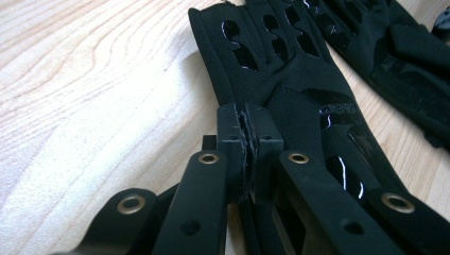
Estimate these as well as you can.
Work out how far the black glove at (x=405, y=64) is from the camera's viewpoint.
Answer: By my estimate, the black glove at (x=405, y=64) is 183 millimetres from the camera.
